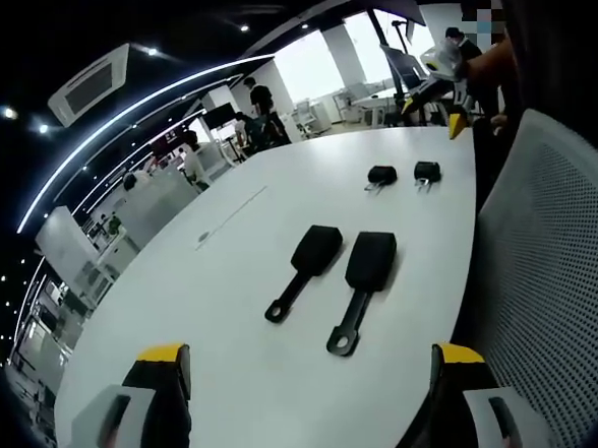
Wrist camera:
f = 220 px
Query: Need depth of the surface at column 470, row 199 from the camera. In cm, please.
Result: 27.3
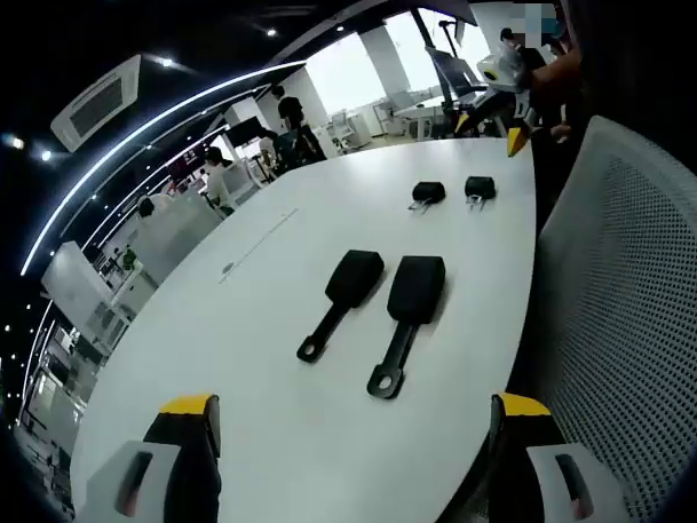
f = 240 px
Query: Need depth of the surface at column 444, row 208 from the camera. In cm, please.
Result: 37.1
